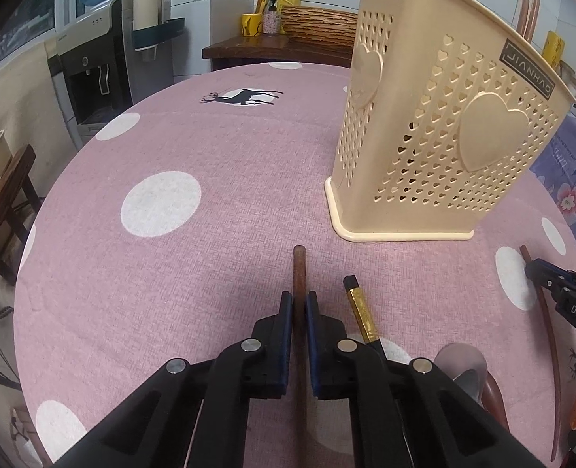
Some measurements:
| depth difference (the pink dotted tablecloth at column 172, row 256 farther than the point at column 420, row 100) | 0.065 m |
| farther from lens, the brown chopstick at column 299, row 265 or the point at column 401, row 144 | the brown chopstick at column 299, row 265 |
| farther target (the cream perforated utensil basket at column 441, row 138, the point at column 371, row 235) | the point at column 371, row 235 |
| the point at column 309, row 159 depth (from camera) | 0.209 m |
| 3D distance between the cream perforated utensil basket at column 441, row 138 and the point at column 309, row 159 | 0.130 m |
| point-to-point distance the brown chopstick at column 299, row 265–the point at column 199, row 310 | 0.065 m |
